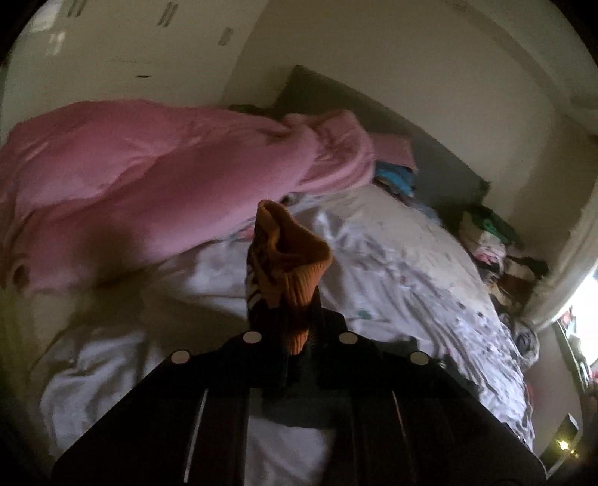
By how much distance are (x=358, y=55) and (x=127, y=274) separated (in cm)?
237.1

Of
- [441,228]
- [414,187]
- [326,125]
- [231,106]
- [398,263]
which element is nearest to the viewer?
[398,263]

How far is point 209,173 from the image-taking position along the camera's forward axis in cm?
41.3

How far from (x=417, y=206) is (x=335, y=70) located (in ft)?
4.75

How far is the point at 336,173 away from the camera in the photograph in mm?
900

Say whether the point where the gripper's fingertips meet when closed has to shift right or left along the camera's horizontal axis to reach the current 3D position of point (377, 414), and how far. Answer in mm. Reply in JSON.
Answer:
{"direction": "right", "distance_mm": 20}

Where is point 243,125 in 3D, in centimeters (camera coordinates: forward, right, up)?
(75.6, -20.3, 41.4)

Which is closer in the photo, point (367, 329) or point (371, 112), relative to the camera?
point (367, 329)

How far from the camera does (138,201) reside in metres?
0.28

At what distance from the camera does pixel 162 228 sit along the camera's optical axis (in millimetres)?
285

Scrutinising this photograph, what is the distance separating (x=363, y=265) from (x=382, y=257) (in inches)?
5.81

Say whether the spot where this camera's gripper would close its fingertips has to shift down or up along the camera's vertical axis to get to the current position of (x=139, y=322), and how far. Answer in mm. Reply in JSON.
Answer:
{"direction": "down", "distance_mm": 63}

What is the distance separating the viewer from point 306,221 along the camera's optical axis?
1.909 ft

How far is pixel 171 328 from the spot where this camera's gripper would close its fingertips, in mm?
201

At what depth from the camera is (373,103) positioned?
5.578 feet

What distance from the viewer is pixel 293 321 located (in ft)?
0.33

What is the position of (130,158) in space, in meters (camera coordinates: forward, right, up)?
(0.328, -0.313, 0.149)

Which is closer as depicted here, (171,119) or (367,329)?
(367,329)

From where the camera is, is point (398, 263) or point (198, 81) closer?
point (398, 263)

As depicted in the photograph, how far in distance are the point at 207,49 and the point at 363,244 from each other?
2.19m

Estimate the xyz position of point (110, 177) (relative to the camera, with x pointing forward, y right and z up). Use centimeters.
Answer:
(28.3, -31.8, 10.3)

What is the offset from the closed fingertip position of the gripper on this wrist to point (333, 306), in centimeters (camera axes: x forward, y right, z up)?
(26.4, 6.2, -8.5)

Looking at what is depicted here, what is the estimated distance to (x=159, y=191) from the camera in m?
0.32

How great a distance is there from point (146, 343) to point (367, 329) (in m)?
0.35

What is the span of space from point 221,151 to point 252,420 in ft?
1.71

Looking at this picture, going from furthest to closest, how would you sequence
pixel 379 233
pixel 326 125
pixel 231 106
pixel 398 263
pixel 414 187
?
pixel 231 106
pixel 414 187
pixel 326 125
pixel 379 233
pixel 398 263

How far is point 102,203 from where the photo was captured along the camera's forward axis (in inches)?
9.46
